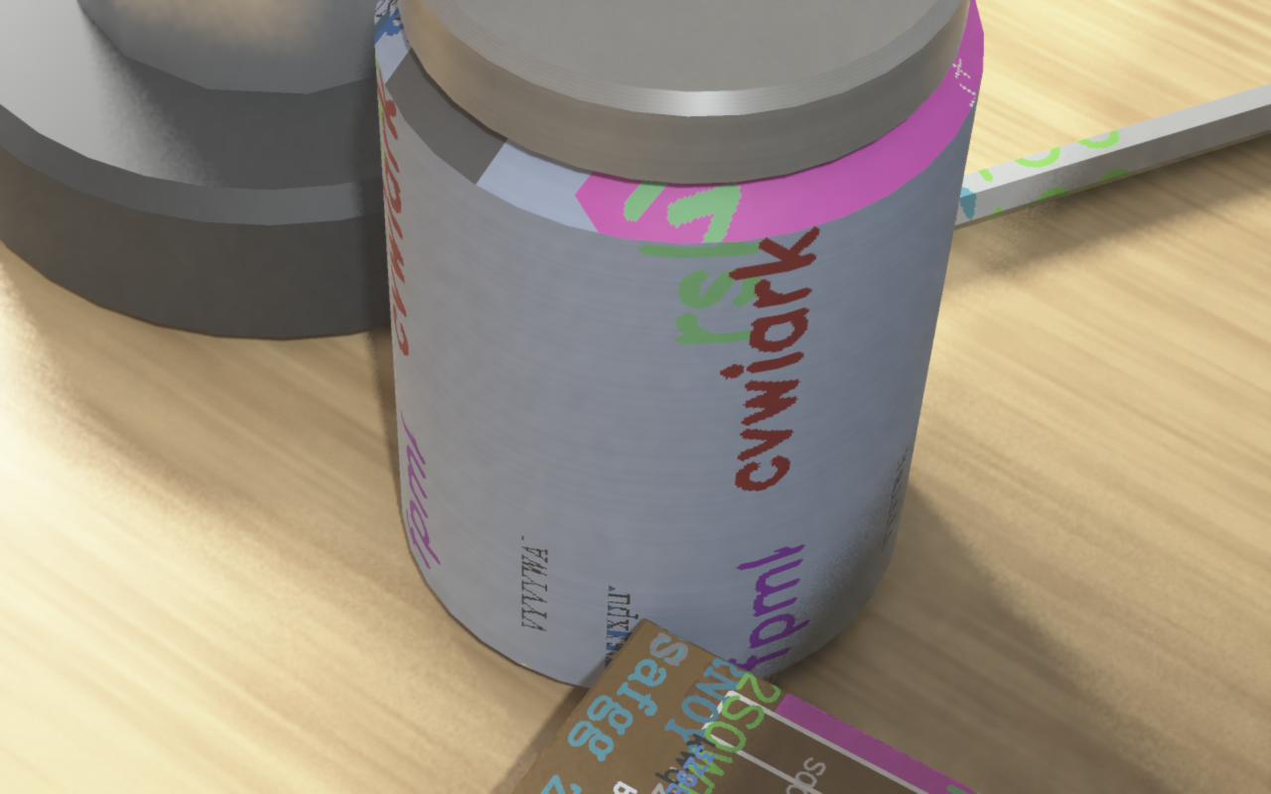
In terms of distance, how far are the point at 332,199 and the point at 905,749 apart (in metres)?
0.126

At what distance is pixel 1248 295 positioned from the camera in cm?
44.9

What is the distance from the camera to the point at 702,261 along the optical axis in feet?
1.020

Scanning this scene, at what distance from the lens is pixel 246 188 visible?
1.341ft

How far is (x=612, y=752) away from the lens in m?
0.349

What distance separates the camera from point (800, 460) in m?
0.347

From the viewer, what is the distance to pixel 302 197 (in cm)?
40.9

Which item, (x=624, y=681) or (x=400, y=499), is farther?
(x=400, y=499)

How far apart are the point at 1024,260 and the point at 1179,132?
3.9 cm

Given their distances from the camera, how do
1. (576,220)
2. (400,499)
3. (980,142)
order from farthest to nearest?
(980,142), (400,499), (576,220)

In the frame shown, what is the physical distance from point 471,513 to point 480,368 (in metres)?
0.034

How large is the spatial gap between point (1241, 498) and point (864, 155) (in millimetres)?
136

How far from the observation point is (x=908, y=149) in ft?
1.040

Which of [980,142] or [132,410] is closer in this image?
[132,410]

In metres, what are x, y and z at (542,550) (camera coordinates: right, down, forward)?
(-0.013, 0.022, 0.361)

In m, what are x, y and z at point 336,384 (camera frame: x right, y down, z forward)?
(-0.050, -0.002, 0.429)

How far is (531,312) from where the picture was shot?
32.5 cm

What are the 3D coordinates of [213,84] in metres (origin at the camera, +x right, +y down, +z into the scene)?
(-0.070, -0.052, 0.423)

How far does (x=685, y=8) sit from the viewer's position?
12.05 inches

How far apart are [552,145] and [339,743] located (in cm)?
11.8

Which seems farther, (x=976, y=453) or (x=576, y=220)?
(x=976, y=453)

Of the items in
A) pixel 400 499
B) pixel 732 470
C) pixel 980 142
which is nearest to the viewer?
pixel 732 470

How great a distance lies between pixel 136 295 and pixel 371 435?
0.153 feet
